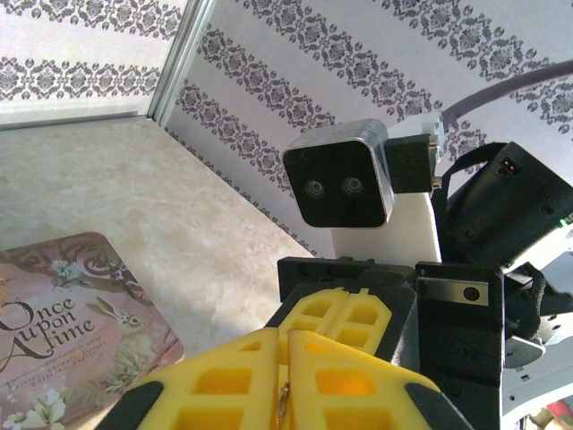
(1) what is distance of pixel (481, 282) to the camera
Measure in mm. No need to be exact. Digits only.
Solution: 142
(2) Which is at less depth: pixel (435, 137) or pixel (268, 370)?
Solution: pixel (268, 370)
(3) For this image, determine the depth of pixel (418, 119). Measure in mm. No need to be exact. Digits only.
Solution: 155
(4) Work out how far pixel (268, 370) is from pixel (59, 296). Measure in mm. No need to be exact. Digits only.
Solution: 324
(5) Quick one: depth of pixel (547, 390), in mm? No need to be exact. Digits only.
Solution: 368
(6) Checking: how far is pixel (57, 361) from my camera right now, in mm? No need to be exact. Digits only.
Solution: 283
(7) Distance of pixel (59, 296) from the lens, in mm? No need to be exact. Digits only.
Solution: 320
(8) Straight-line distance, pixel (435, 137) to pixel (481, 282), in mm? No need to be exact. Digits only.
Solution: 62
